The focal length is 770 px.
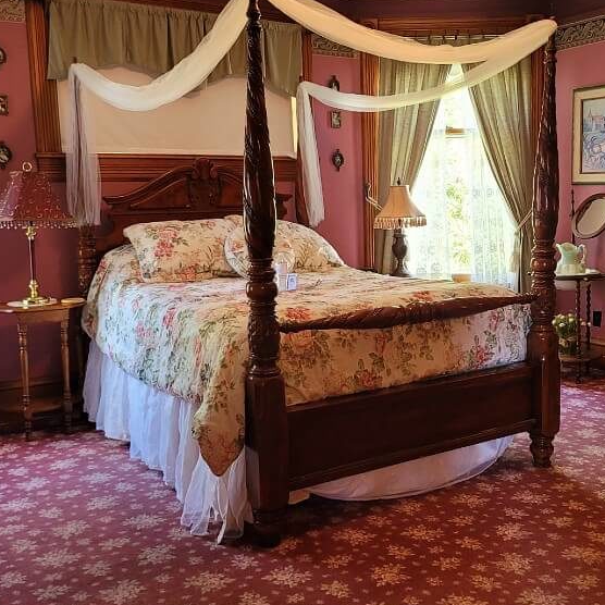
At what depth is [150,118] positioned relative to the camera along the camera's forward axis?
489 cm

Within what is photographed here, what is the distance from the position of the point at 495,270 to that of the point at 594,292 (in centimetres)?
74

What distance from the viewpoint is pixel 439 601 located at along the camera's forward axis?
2482 millimetres

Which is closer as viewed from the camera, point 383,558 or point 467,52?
point 383,558

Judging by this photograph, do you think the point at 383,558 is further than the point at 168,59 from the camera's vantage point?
No

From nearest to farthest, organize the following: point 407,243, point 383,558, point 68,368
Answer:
point 383,558 → point 68,368 → point 407,243

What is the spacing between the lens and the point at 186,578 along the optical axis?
2.69m

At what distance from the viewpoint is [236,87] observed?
17.1 feet

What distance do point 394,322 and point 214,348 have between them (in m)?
0.73

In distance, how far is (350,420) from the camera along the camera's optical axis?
306 centimetres

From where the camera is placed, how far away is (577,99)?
5.48m

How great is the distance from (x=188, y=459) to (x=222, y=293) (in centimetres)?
88

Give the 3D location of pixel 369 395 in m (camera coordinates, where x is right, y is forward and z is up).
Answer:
(0.27, 3.10, -0.38)

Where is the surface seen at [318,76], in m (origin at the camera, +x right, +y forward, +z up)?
(0.11, 5.53, 1.63)

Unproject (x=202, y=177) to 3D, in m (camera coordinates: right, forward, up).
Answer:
(-0.64, 4.96, 0.81)

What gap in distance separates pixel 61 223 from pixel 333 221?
2.12 metres

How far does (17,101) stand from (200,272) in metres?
1.49

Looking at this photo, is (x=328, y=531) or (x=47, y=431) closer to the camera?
(x=328, y=531)

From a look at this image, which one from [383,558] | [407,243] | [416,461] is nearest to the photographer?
[383,558]

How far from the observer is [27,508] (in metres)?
3.33

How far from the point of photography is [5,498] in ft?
11.3

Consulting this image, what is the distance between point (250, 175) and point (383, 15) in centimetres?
332

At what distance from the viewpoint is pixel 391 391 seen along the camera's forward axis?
3.16m
